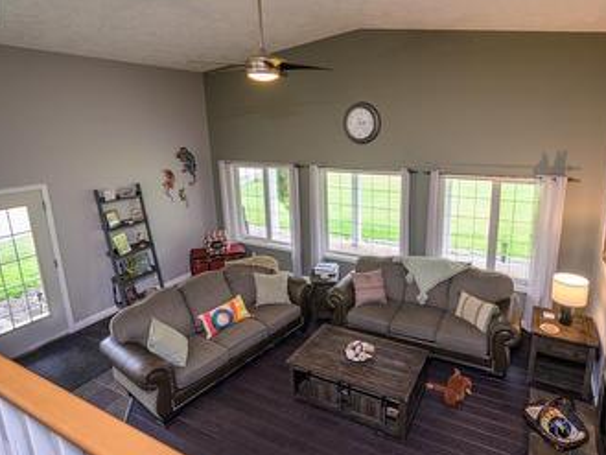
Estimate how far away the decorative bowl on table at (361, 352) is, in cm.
353.3
